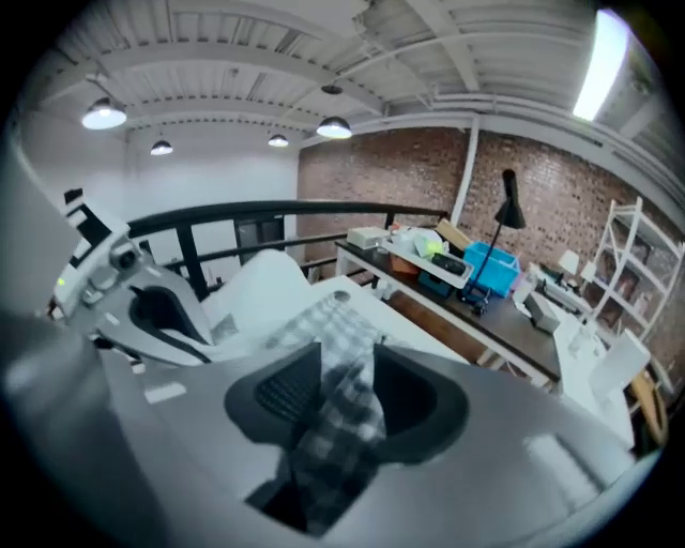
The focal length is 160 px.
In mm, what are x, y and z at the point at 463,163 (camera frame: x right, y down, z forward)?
(1825, -1570, 1876)

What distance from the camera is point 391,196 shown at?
303.4 centimetres

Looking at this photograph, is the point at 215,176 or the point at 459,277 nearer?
the point at 459,277

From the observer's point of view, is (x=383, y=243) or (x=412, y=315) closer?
(x=383, y=243)

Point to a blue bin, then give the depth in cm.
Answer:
(490, 267), 62.4 cm

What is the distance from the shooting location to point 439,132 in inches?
78.21

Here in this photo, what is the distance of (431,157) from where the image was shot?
7.327ft

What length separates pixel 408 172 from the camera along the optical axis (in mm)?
2637

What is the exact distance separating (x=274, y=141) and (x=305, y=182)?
2020mm

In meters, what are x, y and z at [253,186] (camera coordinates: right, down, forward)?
(-3.112, -2.714, 4.775)

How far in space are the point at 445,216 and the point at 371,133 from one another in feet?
8.162

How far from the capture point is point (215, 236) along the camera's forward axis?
4.608 meters

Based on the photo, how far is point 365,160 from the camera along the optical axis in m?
3.299

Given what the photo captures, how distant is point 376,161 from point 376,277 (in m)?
2.809

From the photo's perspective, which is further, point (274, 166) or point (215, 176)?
point (274, 166)

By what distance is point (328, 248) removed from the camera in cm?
514.9

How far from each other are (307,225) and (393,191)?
3771 mm

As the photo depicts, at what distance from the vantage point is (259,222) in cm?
558.8
